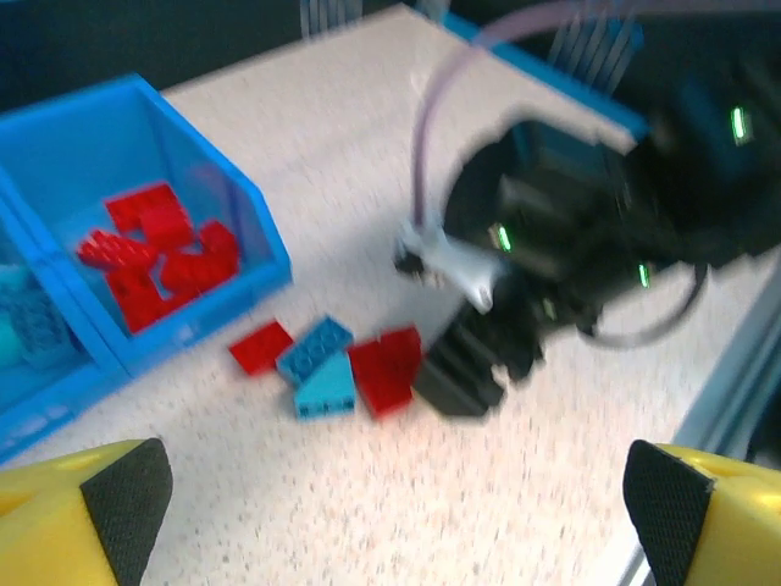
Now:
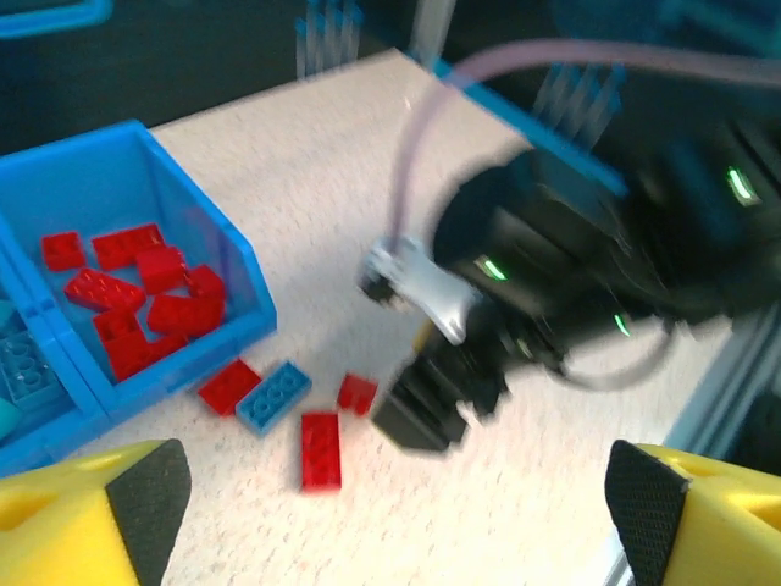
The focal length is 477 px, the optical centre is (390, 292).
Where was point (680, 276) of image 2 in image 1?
moved
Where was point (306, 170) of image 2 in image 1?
[316, 127]
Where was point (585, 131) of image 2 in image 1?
[604, 73]
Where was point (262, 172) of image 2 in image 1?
[271, 132]
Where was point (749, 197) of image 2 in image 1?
moved
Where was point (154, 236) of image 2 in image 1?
[165, 194]
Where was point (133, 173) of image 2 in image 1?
[139, 132]
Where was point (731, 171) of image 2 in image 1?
moved
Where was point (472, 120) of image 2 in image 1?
[485, 70]
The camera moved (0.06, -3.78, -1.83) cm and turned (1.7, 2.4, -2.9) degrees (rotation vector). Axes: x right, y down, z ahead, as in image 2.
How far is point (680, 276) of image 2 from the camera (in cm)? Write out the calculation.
Same point in image 1: it moved, so can't triangulate
Depth by eye ≈ 21.2 cm
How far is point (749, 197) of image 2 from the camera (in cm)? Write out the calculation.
Same point in image 1: it moved, so can't triangulate
Depth by eye ≈ 19.3 cm
